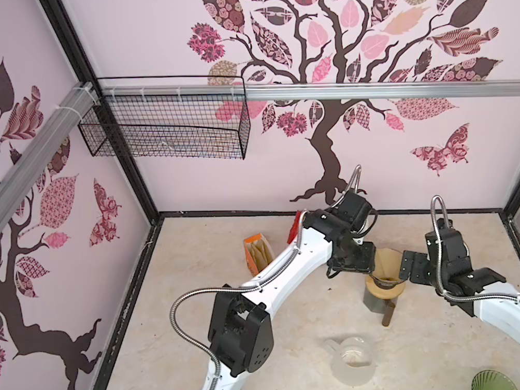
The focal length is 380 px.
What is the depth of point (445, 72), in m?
0.94
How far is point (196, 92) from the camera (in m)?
0.93
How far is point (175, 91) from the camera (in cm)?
91.0
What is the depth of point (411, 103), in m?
1.00
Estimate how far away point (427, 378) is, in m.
0.89
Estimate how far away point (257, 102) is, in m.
0.99
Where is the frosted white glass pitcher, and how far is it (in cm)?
(353, 362), 91.6 cm
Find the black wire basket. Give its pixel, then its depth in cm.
(155, 117), 96.5 cm
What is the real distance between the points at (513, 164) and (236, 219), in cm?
89.6
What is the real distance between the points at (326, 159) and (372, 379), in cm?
64.1
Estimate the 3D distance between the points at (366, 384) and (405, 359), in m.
0.12
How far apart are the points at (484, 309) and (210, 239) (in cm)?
84.1
